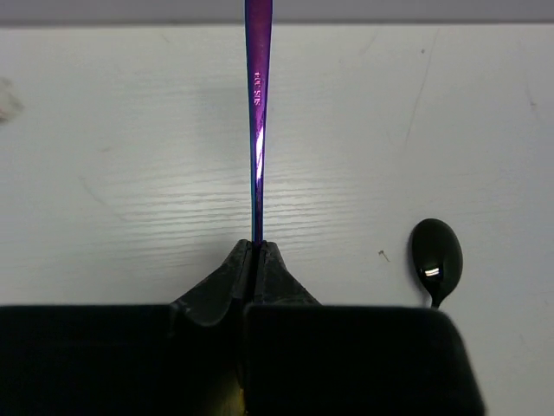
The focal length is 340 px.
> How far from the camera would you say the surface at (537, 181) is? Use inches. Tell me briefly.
Depth: 10.0 inches.
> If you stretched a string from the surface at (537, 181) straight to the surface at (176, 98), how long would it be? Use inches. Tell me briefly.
Estimated: 10.6 inches.
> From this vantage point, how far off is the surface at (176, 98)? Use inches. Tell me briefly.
I'd estimate 8.6 inches.
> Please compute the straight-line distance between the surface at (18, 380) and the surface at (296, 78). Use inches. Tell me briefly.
I'd say 9.0 inches.
